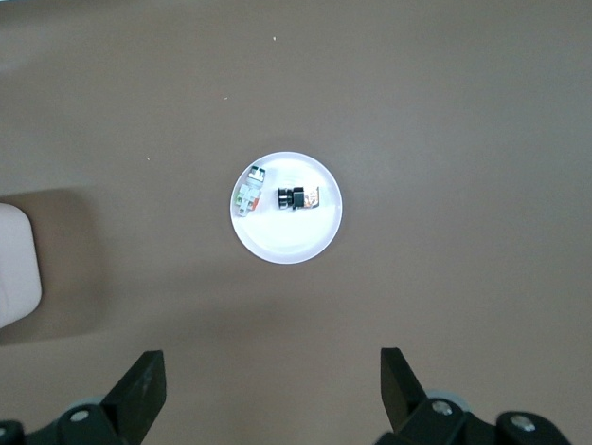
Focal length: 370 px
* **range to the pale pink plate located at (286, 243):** 62 cm
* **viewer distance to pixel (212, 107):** 62 cm
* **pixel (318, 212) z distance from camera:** 62 cm
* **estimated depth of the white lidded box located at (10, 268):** 55 cm
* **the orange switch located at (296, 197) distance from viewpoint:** 60 cm
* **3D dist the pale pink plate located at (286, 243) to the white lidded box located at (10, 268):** 43 cm
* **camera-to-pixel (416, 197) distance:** 62 cm
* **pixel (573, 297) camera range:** 62 cm
